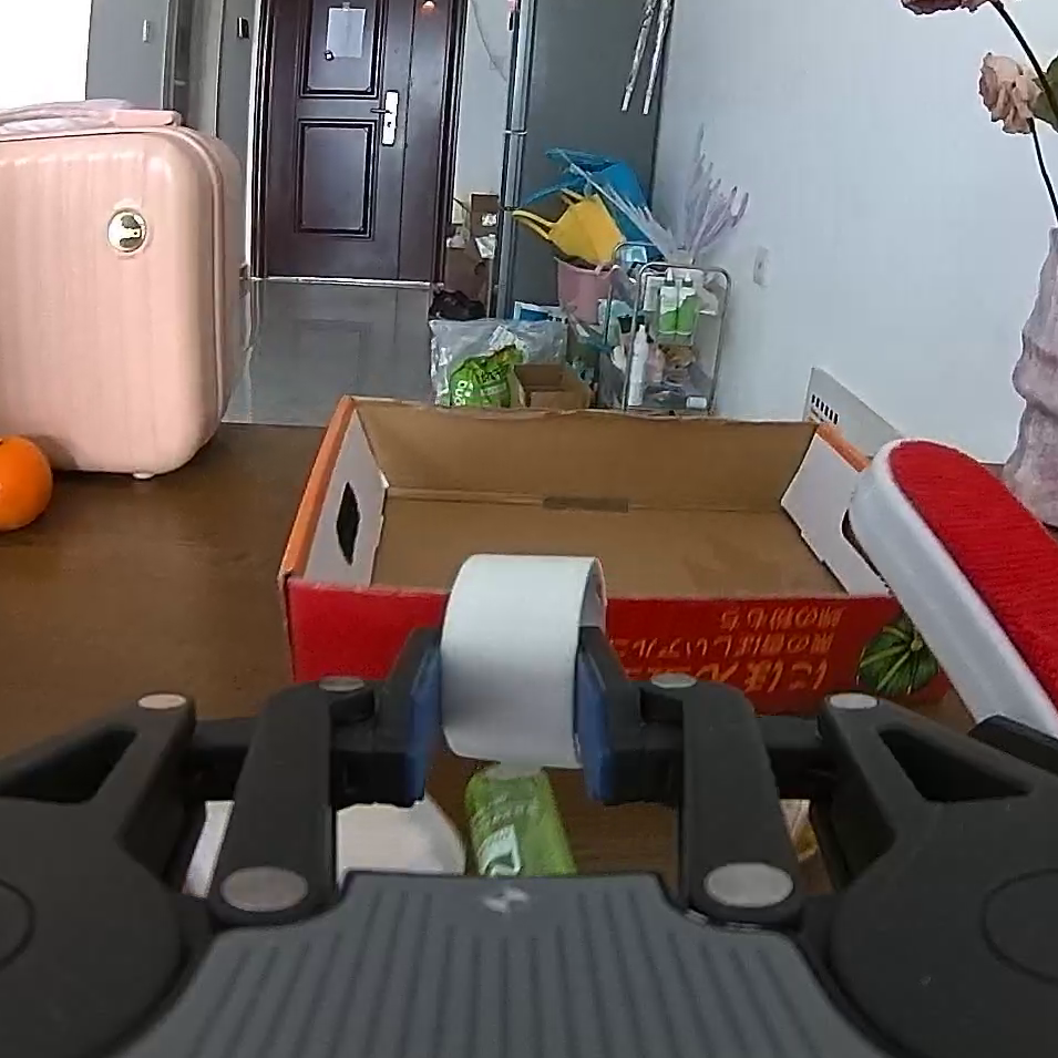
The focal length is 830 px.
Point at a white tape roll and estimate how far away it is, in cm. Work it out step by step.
Pixel: (516, 613)
Edges: (518, 763), (525, 556)
Apparent span = √((525 - 518)² + (763 - 556)²) = 207 px
True span ≈ 3.6 cm
Depth = focal length × true span / apparent span = 830 × 3.6 / 207 = 14.4 cm
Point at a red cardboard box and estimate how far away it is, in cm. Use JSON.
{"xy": [732, 567], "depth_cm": 50.3}
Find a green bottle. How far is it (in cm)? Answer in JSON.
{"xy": [516, 828], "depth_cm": 26.2}
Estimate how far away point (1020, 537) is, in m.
0.199
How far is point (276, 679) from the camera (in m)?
0.371
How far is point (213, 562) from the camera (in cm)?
46.0
